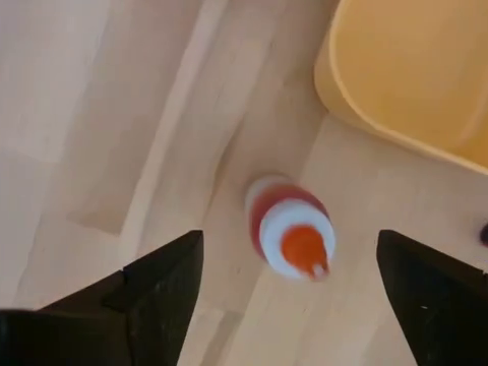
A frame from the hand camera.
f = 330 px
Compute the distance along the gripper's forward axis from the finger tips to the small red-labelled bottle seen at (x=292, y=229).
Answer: 9 millimeters.
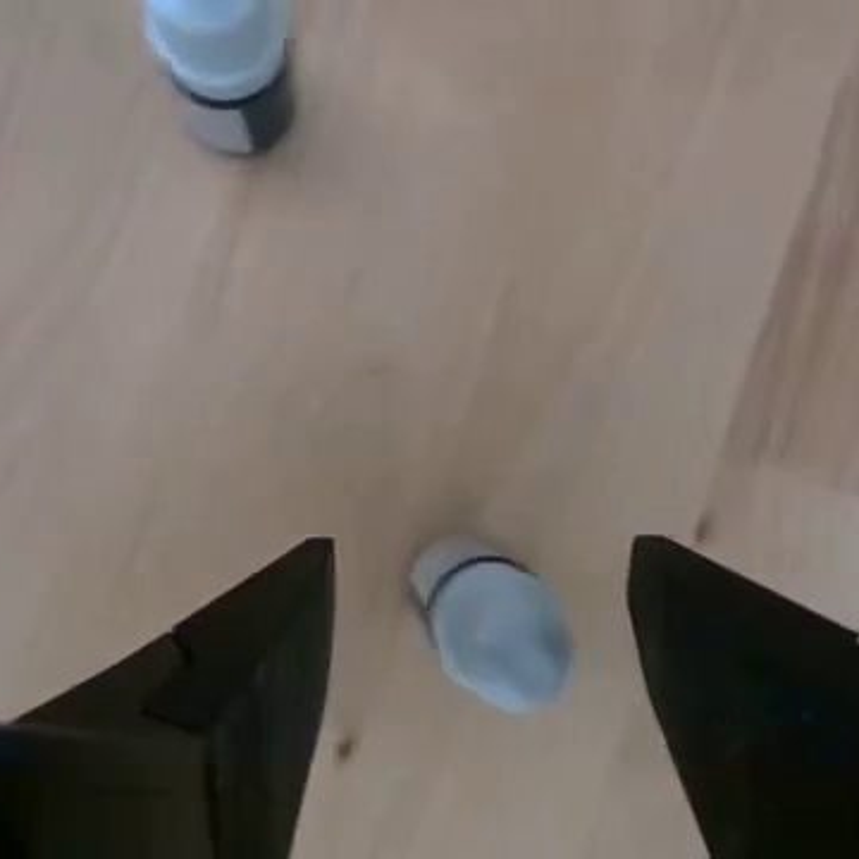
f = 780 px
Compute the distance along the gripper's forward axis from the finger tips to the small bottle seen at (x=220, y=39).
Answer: 5 millimeters.
